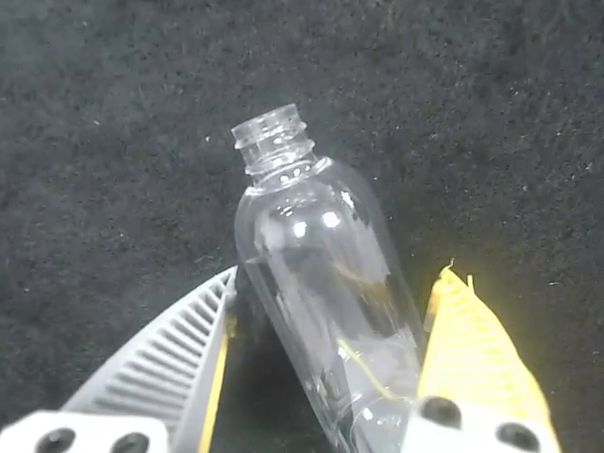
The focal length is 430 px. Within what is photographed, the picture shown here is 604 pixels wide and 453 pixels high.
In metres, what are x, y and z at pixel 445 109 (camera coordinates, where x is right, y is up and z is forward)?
(0.050, 0.036, 0.139)

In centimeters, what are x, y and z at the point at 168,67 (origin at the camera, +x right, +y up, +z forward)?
(-3.5, 4.4, 12.4)

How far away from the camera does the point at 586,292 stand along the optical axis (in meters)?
0.162

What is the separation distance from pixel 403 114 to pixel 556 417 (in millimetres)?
142

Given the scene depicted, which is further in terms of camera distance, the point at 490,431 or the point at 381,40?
the point at 381,40

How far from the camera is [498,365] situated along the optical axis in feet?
0.300

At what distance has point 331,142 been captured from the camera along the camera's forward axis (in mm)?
135

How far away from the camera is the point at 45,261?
0.131 metres

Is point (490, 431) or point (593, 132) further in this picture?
point (593, 132)

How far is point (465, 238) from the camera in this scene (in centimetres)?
15.0

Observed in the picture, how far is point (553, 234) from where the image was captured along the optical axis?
0.507ft

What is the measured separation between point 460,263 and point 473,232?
12mm

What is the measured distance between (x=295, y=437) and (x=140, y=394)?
0.310ft

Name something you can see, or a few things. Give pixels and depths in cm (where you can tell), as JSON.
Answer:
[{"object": "uncapped bottle", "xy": [311, 235]}, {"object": "black table", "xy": [113, 114], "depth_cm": 12.4}]

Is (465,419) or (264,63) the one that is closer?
(465,419)

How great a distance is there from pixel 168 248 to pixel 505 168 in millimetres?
115

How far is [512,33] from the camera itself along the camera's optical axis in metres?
0.137

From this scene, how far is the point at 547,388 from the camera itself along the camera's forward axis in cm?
17.2
